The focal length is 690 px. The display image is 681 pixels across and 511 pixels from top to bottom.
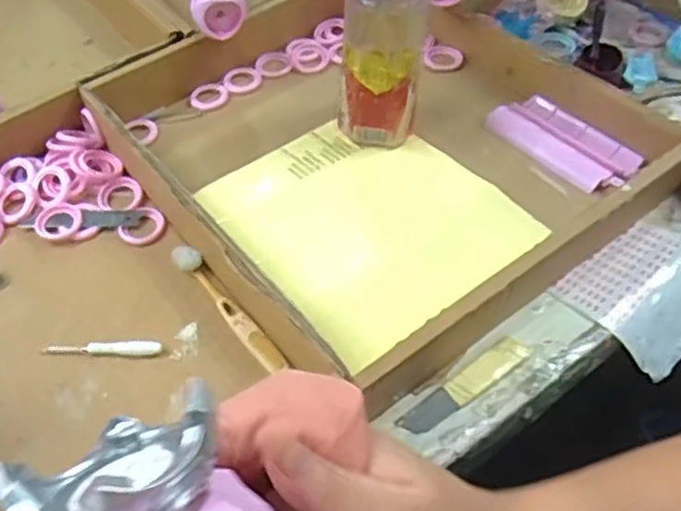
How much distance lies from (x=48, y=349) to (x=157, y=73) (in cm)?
27.1

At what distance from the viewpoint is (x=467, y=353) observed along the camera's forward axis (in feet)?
1.604

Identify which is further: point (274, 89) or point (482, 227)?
point (274, 89)

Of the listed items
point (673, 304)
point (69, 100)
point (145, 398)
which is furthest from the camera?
point (69, 100)

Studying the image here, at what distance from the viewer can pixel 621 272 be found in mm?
539

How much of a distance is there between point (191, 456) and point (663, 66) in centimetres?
63.3

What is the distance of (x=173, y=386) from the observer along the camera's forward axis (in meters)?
0.460

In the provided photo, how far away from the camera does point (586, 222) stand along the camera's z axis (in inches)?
19.78

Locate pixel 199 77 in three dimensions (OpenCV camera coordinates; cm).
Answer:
(-14.0, -17.6, 67.1)

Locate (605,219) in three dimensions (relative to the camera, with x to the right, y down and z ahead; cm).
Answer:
(18.3, -2.6, 50.7)

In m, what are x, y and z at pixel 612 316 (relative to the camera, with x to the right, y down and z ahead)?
(0.191, 0.043, 0.517)

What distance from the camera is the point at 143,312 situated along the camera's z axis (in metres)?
0.497

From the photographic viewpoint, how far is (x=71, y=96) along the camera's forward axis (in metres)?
0.589

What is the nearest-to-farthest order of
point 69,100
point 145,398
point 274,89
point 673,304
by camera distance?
point 145,398 < point 673,304 < point 69,100 < point 274,89

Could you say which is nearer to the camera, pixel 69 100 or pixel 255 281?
pixel 255 281

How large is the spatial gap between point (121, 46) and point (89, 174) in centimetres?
20.0

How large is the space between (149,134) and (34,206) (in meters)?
0.121

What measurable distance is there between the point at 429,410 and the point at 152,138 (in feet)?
1.106

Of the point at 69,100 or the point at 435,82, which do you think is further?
the point at 435,82

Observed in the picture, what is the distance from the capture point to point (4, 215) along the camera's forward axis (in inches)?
21.51

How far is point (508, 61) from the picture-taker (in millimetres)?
656

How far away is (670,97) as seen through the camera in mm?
646

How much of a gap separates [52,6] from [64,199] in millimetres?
321
